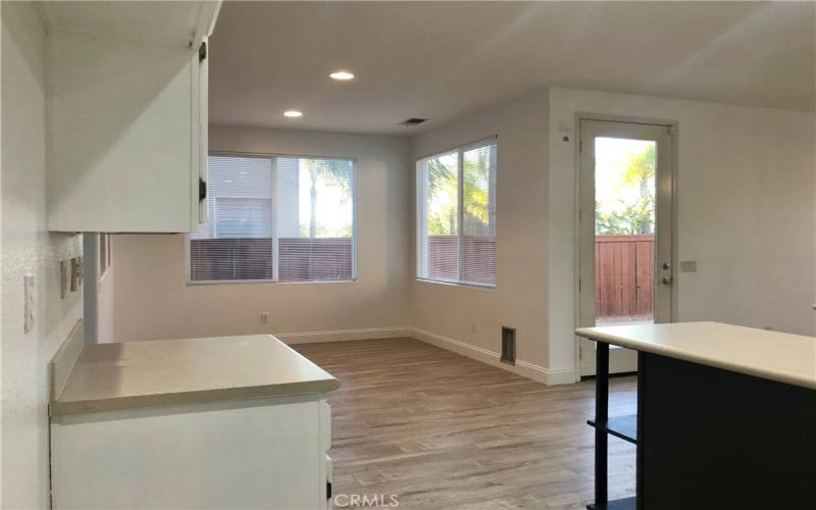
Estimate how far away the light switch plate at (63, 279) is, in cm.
173.2
